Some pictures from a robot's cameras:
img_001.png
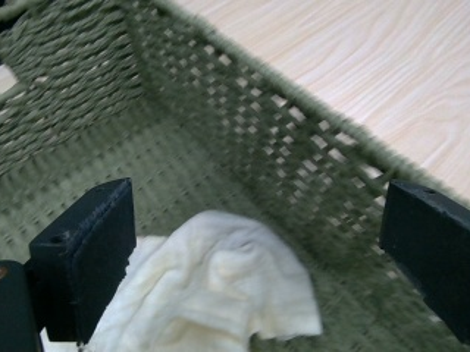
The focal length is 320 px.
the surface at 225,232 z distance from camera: 21.1 cm
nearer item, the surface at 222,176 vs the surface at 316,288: The surface at 316,288
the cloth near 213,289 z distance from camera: 18.2 cm
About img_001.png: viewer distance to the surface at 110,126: 28.1 cm
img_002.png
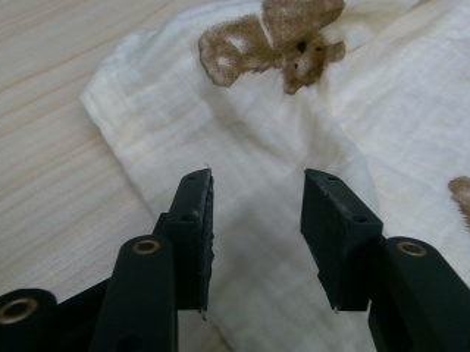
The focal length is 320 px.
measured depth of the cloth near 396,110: 15.1 cm
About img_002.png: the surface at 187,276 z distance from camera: 7.4 cm
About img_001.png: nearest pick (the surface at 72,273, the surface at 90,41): The surface at 72,273
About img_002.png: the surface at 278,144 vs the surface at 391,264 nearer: The surface at 391,264
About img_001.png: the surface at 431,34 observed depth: 34.8 cm
